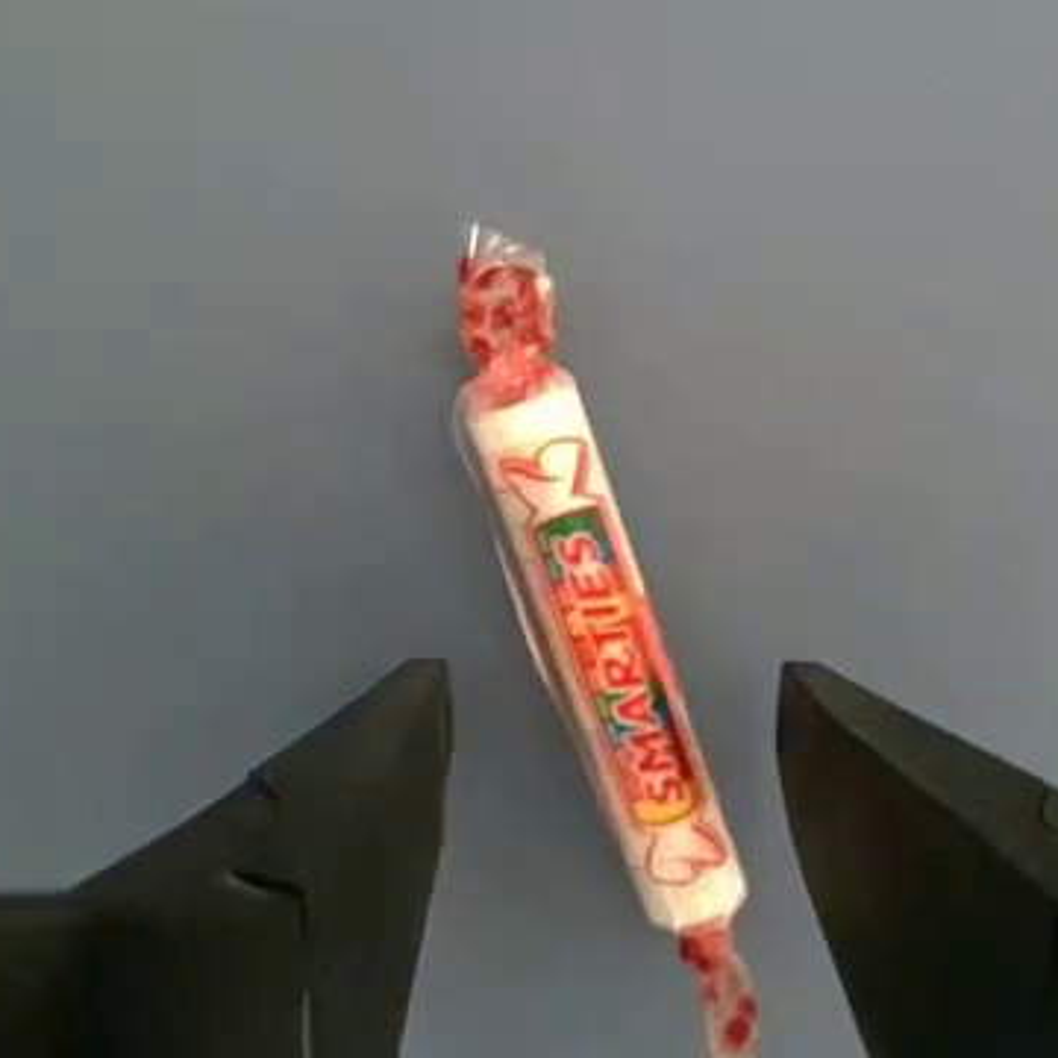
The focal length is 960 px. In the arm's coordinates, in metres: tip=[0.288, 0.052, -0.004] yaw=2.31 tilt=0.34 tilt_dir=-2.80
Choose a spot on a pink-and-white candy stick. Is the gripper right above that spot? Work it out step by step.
Pink-and-white candy stick: pixel (586, 636)
Spot straight below the gripper: (624, 694)
Gap right in the image ≈ -0.006 m
Gap up in the image ≈ 0.008 m
Image right, in the arm's axes = (cos(yaw), sin(yaw)) = (cos(2.31), sin(2.31)) = (-0.674, 0.739)
Image up, in the arm's axes = (-sin(yaw), cos(yaw)) = (-0.739, -0.674)
Move = gap right × image right + gap up × image up = -0.006 × (-0.674, 0.739) + 0.008 × (-0.739, -0.674) = (-0.002, -0.010) m
New position = tip + move = (0.288, 0.052) + (-0.002, -0.010) = (0.286, 0.042) m
Length of the move = √((-0.002)² + (-0.010)²) = 0.010 m
Lined up (within 0.02 m)? 0.010 < 0.02, so yes
